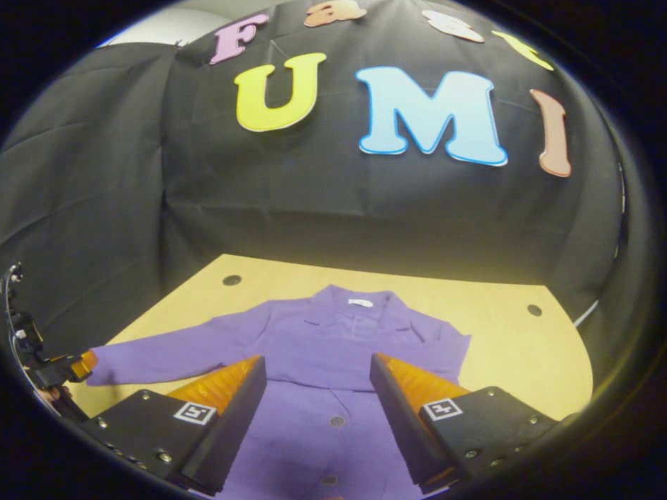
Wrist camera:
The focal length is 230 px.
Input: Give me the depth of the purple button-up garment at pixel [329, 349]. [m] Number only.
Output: 0.352
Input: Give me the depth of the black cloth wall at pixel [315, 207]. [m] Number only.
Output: 0.596
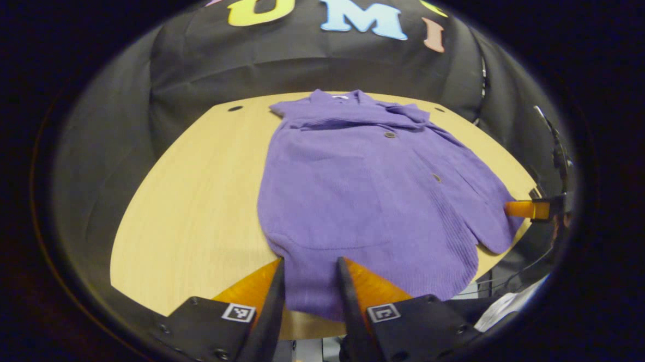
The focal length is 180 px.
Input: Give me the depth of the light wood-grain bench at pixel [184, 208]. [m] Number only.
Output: 0.200
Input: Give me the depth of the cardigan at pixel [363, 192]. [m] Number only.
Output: 0.217
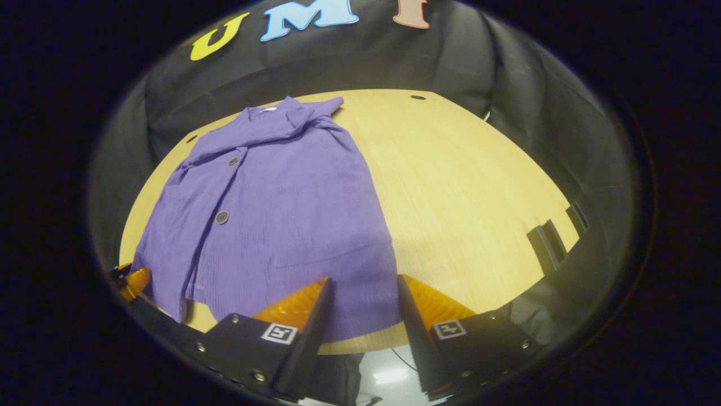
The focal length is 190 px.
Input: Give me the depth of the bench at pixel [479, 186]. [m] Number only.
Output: 0.217
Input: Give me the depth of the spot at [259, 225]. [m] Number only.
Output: 0.175
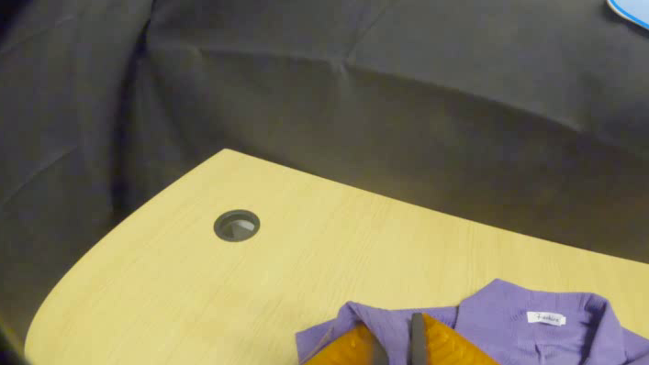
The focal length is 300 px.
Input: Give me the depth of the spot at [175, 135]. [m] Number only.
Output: 0.713
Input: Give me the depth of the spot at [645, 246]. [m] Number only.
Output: 0.246
